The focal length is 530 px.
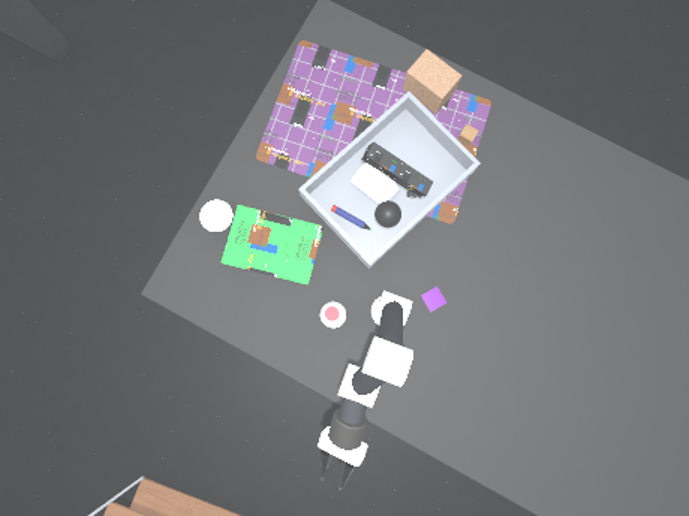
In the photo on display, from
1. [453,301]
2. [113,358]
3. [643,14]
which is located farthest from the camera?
[643,14]

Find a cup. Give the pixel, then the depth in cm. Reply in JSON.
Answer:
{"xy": [375, 184], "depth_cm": 129.3}

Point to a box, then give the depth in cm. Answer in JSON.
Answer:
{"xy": [432, 81], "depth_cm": 131.3}

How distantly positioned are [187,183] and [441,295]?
1244 mm

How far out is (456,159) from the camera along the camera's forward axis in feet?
4.536

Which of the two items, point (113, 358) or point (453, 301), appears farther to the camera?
point (113, 358)

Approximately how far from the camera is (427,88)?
1316 mm

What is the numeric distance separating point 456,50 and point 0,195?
1.953m

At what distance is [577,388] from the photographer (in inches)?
51.61

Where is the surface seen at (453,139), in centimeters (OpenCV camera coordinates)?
(27.4, -29.9, 131.7)

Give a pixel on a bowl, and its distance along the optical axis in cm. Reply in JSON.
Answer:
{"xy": [216, 216], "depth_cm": 136.9}

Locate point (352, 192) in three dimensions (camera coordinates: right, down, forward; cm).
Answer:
(2.2, -17.4, 137.4)

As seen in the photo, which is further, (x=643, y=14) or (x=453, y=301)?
(x=643, y=14)

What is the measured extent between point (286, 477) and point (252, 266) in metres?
1.021

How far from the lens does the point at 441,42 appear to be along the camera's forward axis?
2.200 m

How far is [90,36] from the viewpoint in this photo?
221.1 cm

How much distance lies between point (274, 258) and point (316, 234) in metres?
0.123

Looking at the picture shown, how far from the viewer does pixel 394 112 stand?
1.353 metres

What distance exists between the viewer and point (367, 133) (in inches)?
52.03

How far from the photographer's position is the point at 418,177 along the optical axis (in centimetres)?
129.3
